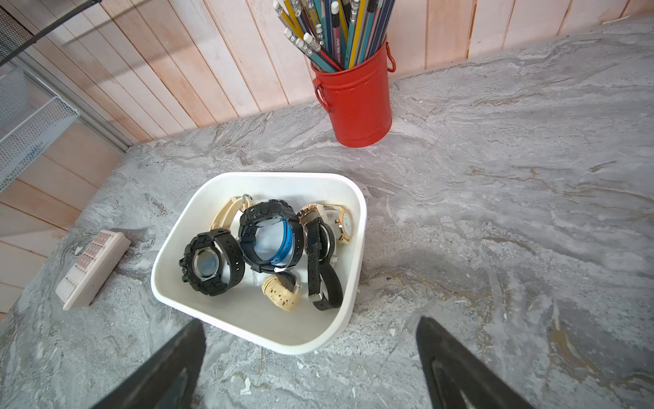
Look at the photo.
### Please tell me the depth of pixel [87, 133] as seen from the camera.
61.5 cm

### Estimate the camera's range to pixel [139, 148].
67.3 cm

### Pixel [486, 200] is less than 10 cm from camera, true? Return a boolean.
false

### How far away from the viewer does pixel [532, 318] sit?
18.8 cm

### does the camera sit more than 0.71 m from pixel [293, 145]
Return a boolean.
false

